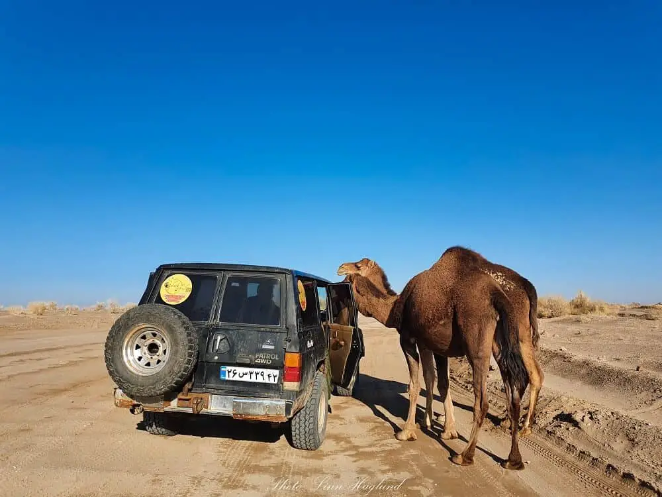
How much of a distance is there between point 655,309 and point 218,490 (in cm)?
2697

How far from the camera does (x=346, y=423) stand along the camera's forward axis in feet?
23.8

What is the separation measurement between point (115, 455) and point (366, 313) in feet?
14.7

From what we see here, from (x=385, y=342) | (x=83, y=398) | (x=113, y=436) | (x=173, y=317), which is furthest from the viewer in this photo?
(x=385, y=342)

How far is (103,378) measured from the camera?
10398mm

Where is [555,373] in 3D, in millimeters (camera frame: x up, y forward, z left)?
(-2921, 10836, -5260)

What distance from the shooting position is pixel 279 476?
16.2ft

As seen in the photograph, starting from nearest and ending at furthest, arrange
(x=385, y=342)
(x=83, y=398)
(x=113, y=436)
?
(x=113, y=436) < (x=83, y=398) < (x=385, y=342)

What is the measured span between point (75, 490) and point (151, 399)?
102cm

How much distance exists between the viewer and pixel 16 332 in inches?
787

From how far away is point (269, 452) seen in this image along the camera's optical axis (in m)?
5.69

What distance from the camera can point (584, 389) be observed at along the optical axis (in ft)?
30.0

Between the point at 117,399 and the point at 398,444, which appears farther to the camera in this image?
the point at 398,444

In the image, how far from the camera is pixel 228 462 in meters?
5.30

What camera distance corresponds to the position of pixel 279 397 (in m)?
5.07

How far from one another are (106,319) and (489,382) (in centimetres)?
2528

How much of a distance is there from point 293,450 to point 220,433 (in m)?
1.19

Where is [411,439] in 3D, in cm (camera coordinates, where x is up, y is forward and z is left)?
(-268, 650, -113)

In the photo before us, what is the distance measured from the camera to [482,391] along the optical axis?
5887mm

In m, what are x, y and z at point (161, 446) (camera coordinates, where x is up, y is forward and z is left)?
(-2.46, 5.75, 2.11)

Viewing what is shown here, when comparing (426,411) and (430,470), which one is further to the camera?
(426,411)

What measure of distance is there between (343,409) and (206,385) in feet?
11.9

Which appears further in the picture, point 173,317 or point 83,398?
point 83,398
